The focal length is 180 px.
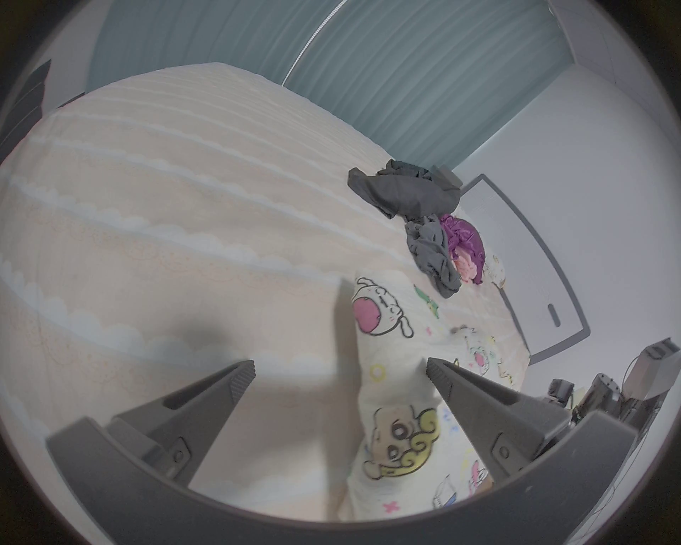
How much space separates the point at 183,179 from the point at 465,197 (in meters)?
1.865

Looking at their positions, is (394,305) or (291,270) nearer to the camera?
(394,305)

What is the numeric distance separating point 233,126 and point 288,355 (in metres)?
0.336

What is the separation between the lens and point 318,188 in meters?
0.253

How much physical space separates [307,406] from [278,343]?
1.79 inches

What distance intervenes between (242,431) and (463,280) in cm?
56.8

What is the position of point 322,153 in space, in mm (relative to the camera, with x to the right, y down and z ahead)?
(-36, -252, 348)

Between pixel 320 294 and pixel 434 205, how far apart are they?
0.362 m

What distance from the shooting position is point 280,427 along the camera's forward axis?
85 mm

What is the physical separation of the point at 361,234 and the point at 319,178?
0.118 m

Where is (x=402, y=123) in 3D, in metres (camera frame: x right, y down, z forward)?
(0.490, -1.166, 1.153)

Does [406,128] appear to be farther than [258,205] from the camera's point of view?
Yes

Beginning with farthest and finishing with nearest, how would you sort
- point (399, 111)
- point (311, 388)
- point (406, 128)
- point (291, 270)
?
point (406, 128)
point (399, 111)
point (291, 270)
point (311, 388)

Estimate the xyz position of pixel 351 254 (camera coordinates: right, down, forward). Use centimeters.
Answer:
(1.4, -2.1, 21.3)

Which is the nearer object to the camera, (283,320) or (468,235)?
(283,320)

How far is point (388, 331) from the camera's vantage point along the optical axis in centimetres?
10.6

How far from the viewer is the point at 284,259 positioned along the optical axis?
15.3 centimetres

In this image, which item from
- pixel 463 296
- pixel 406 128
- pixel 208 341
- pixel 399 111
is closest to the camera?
pixel 208 341

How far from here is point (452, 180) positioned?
1.459 m

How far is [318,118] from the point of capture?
1.814ft

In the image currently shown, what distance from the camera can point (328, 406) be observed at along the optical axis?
10.8 cm

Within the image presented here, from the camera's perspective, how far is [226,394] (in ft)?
0.203

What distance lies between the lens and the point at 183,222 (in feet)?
0.367
